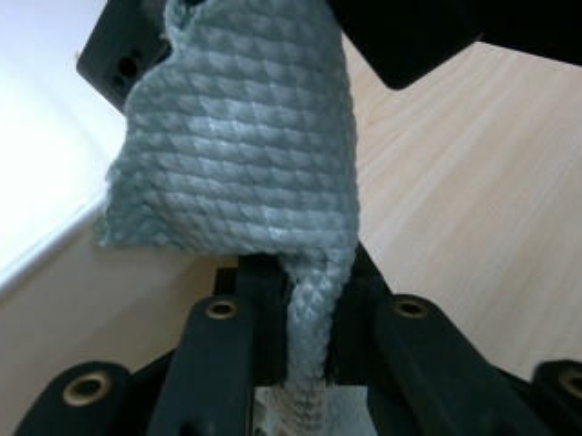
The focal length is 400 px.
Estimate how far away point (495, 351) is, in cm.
17.6
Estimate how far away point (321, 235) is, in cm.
7.8
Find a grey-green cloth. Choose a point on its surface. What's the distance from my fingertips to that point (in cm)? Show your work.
Where the fingertips would meet: pixel (295, 240), depth ≈ 11.2 cm
Grey-green cloth: pixel (237, 137), depth ≈ 7.3 cm
Forward = object depth − fingertip depth = 7.3 − 11.2 = -3.9 cm
Right of the fingertips ≈ -1.5 cm
Down from the fingertips ≈ -2.1 cm
Total distance = √(forward² + right² + down²) = √((-3.9)² + (-1.5)² + (-2.1)²) = 4.7 cm
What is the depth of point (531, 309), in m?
0.18
